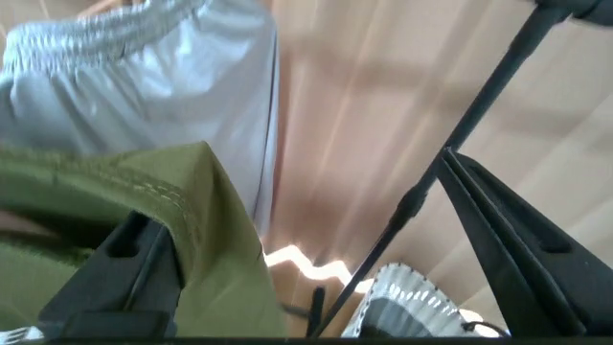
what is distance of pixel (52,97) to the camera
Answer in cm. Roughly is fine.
33 centimeters
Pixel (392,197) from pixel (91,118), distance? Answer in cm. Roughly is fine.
76 centimeters
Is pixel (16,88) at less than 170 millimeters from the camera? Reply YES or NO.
NO
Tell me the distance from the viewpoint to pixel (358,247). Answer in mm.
1157 millimeters
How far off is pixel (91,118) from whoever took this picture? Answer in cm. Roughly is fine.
37 centimeters
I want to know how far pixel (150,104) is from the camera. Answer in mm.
393 millimeters
